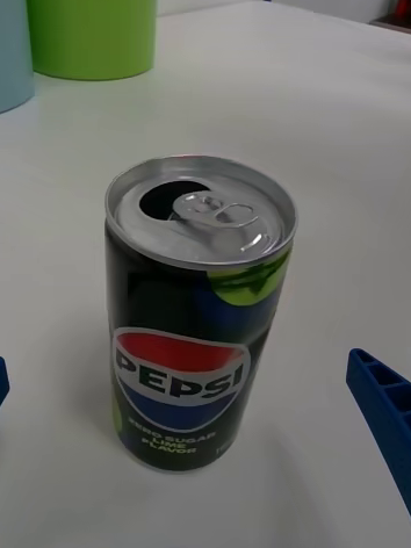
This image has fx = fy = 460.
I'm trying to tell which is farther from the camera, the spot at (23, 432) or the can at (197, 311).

spot at (23, 432)

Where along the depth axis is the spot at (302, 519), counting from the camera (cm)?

16.8

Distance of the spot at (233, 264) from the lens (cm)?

11.0

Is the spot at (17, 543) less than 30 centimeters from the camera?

yes

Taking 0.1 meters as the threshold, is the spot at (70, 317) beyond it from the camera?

yes

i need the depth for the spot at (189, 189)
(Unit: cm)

13.3

